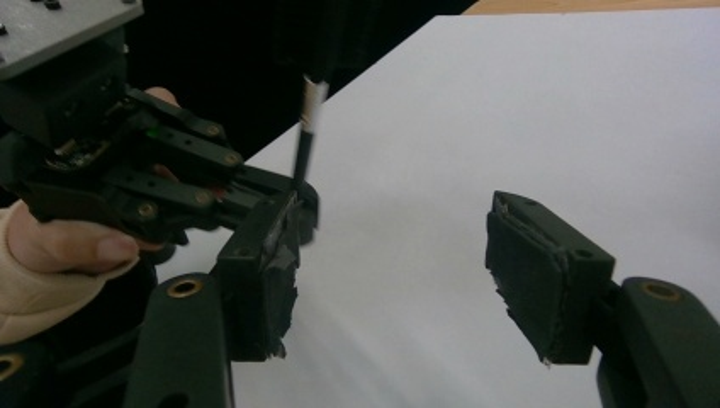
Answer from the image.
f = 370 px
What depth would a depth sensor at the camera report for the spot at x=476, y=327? The spot at x=476, y=327 sits about 20.2 cm away.
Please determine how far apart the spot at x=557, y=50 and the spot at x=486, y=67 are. Somewhere around 6.6 cm.
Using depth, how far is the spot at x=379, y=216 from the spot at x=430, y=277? Somewhere around 7.7 cm.
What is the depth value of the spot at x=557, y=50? I'd say 34.5 cm.
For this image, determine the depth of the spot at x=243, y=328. It's 7.2 cm away.
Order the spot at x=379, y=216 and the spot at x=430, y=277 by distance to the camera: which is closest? Going with the spot at x=430, y=277.
